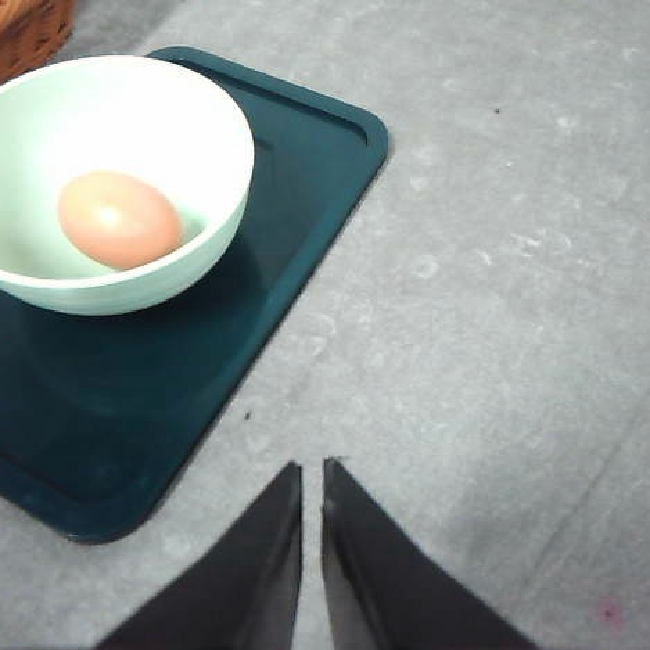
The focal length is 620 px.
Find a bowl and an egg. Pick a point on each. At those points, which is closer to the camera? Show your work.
Bowl: at (147, 118), depth ≈ 30.0 cm
Egg: at (115, 218), depth ≈ 26.6 cm
Comparison: 26.6 < 30.0
Answer: egg
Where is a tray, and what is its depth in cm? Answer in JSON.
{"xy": [72, 415], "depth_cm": 26.7}
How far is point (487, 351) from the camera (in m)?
0.29
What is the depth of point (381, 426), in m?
0.27
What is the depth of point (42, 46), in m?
0.38
